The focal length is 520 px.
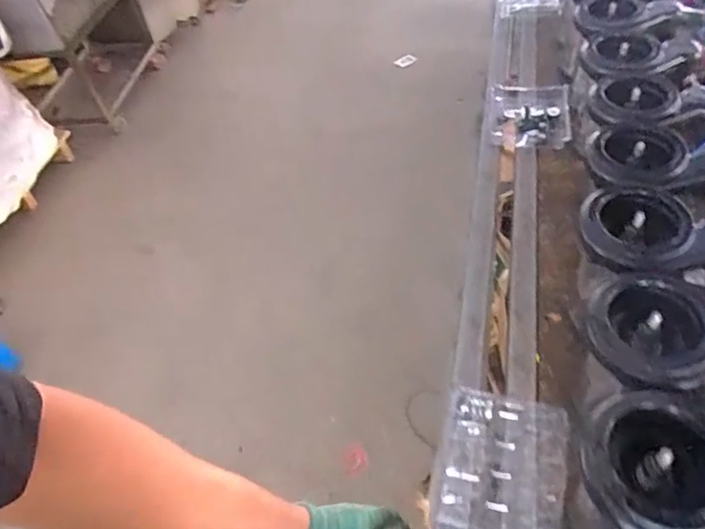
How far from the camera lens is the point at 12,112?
1.90m

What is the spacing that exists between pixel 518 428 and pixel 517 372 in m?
0.07

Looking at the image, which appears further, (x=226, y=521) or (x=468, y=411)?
(x=468, y=411)

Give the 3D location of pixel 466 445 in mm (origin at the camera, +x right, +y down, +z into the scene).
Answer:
(133, 209, 596)

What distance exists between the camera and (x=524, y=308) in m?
0.68

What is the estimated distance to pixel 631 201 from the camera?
0.58 metres

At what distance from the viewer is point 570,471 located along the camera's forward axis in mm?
550

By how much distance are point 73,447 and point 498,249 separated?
4.234 ft

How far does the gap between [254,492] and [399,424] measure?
126.4 cm

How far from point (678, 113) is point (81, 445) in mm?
759

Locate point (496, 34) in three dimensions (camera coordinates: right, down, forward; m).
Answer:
(0.343, -0.544, 1.216)

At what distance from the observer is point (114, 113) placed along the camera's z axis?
7.635ft

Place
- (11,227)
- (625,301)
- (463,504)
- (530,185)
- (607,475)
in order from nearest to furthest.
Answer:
(607,475) → (625,301) → (463,504) → (530,185) → (11,227)

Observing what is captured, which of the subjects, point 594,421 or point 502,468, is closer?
point 594,421

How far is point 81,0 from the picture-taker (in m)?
2.42

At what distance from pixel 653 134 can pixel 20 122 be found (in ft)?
6.78

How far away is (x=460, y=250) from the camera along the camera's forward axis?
1805mm

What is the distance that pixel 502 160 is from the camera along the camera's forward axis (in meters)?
1.85

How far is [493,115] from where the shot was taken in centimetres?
98.0

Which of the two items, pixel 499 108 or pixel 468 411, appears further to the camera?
pixel 499 108

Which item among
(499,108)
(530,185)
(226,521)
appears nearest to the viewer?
(226,521)

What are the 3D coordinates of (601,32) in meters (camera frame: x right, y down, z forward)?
(0.416, -0.387, 0.844)

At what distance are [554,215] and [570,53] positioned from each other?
0.38m
